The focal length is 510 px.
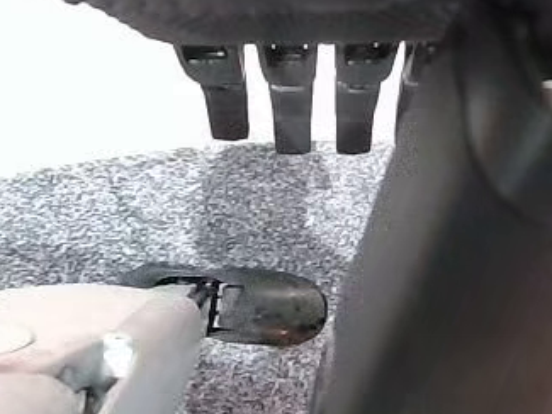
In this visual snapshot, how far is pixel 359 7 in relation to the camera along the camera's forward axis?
0.07 m

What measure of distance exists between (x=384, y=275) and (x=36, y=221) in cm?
46.1

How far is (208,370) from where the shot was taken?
48.4 centimetres

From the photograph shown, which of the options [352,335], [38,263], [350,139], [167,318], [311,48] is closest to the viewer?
[352,335]

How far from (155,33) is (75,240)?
1.390 feet

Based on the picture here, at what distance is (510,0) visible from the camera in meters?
0.06

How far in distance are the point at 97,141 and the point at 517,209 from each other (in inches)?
18.66

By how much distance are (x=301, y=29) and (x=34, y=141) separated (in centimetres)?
45.8

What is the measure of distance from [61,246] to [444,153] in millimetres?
466

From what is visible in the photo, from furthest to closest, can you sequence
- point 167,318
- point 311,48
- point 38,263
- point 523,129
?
point 38,263 > point 167,318 > point 311,48 > point 523,129

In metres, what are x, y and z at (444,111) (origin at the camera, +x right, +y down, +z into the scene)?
(0.021, -0.012, 0.062)

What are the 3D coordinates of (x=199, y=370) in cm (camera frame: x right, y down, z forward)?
(-6.6, 14.5, 48.3)

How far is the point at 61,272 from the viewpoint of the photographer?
0.47m

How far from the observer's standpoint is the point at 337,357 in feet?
0.30

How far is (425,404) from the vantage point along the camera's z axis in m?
0.07

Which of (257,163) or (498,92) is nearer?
(498,92)

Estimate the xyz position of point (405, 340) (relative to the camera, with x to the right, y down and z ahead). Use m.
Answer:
(0.018, 0.018, 0.071)

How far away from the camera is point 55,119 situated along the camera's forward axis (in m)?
0.49

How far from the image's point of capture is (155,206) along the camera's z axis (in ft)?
1.59

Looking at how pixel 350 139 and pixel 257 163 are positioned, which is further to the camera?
pixel 257 163

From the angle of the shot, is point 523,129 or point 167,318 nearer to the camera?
point 523,129

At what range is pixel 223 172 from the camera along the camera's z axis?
493 mm

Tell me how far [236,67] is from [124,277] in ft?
1.22
